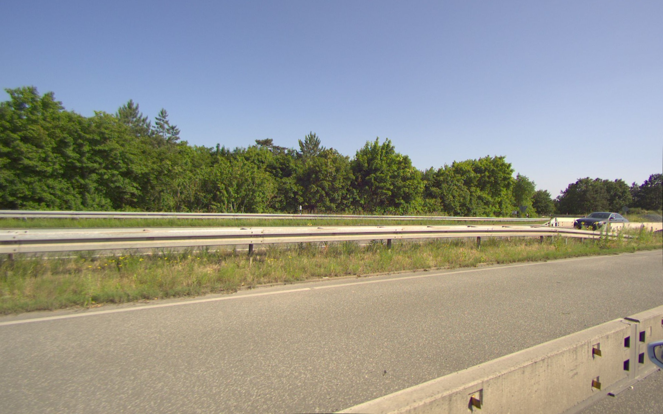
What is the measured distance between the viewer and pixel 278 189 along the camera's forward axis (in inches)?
1194

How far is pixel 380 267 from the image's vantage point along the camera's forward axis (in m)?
7.82

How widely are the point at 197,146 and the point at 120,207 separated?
119 feet

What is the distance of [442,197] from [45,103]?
3765 centimetres

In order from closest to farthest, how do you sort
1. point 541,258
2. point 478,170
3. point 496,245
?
point 541,258 → point 496,245 → point 478,170

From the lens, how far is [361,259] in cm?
846

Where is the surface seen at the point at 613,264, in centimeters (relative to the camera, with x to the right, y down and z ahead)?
(792, 149, 963)

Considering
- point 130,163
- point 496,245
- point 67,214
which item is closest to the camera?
point 496,245

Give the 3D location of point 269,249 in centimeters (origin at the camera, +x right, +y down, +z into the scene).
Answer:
(-145, 87, 765)

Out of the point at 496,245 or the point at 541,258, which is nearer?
the point at 541,258

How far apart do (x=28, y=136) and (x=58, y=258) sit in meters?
18.9

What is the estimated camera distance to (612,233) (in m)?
15.3

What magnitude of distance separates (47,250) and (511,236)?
47.0 feet

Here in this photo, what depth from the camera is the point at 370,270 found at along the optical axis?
7624mm

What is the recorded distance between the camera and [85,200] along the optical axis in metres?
20.6

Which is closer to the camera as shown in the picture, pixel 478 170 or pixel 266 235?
pixel 266 235

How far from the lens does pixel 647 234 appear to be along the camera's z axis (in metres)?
17.7

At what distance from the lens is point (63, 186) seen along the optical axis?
66.0 ft

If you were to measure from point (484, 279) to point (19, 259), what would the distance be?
8565mm

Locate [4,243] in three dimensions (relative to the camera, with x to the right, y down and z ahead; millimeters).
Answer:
(-5109, 498, 5266)

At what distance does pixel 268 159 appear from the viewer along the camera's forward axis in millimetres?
50175

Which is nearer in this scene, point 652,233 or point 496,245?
point 496,245

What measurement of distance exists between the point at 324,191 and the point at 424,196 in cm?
1418
